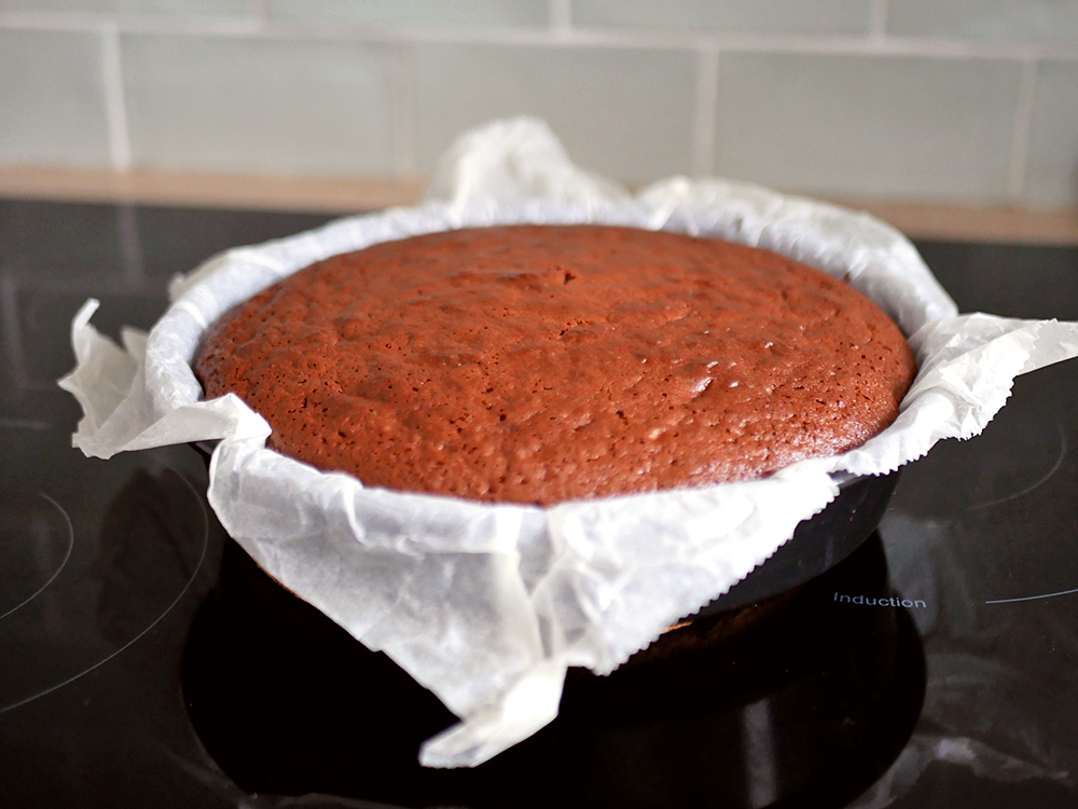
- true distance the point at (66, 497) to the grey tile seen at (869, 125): 50.0 cm
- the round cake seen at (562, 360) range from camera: 62.3 cm
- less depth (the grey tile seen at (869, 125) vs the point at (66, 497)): the point at (66, 497)
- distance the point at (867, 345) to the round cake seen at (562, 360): 12.1 cm
